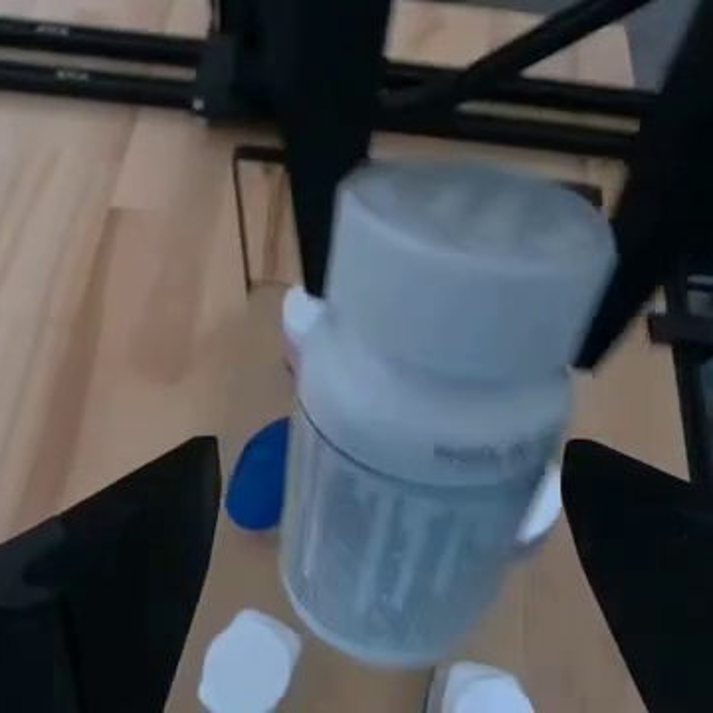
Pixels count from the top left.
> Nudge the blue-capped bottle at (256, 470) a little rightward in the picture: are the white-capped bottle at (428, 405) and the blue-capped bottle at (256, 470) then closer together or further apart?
Closer together
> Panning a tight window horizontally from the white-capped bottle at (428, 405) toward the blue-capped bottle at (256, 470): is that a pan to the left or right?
Left
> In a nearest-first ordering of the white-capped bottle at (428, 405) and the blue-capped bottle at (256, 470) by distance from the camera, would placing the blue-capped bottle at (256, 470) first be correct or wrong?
Wrong
